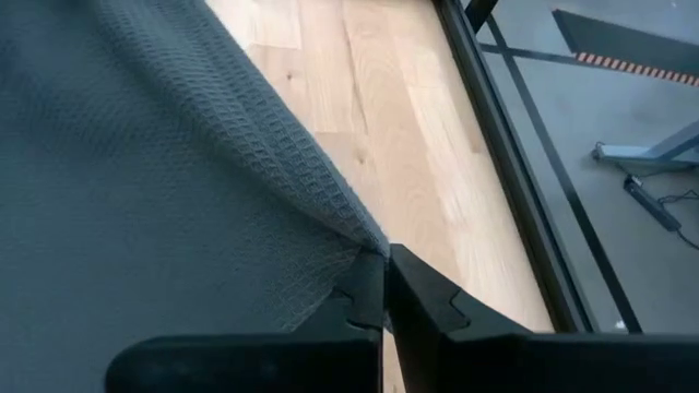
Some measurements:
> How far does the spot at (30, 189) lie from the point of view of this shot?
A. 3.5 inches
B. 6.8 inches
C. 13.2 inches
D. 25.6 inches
B.
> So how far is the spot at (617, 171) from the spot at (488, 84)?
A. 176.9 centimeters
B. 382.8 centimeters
A.
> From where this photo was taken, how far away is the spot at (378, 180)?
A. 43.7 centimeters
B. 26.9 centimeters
B.
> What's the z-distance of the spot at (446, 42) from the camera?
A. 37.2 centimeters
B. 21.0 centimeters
A.
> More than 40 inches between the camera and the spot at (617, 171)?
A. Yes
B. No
A.
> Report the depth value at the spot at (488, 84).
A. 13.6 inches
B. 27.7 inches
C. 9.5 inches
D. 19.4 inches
A.
